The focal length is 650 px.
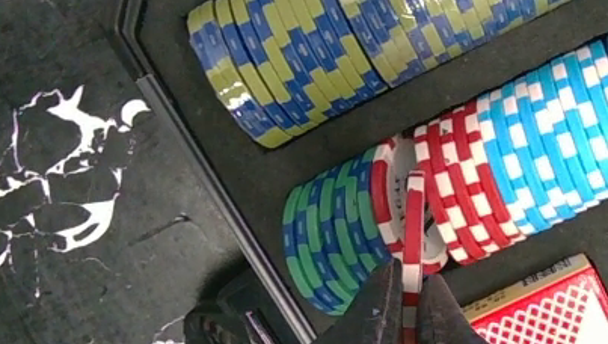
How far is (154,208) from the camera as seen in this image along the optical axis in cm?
24.0

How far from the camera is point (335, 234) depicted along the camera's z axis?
0.545 ft

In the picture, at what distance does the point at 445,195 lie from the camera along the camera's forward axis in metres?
0.157

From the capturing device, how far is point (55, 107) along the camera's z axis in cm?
23.5

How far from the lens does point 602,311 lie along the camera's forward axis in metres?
0.165

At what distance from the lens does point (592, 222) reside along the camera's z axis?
167 mm

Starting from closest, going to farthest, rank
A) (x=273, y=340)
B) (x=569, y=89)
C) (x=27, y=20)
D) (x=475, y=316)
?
(x=569, y=89), (x=475, y=316), (x=273, y=340), (x=27, y=20)

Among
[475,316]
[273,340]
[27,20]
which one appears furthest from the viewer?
[27,20]

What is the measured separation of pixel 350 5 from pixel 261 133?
38 mm

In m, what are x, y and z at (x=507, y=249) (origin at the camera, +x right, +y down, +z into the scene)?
(0.056, 0.021, 0.172)

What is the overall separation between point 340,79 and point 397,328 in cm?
6.4

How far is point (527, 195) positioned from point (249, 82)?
0.233 feet

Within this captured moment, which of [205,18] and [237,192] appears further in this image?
[237,192]

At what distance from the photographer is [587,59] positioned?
15.1 centimetres

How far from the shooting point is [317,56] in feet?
0.494

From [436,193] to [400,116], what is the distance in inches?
0.91

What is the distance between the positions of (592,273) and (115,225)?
163 millimetres

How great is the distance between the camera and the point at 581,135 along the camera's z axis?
147 mm

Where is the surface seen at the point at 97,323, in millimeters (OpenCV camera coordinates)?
(-75, 57, 256)

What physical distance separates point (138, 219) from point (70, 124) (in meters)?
0.039

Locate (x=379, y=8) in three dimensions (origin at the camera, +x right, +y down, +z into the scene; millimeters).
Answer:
(17, -36, 145)

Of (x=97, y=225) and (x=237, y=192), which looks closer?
(x=237, y=192)
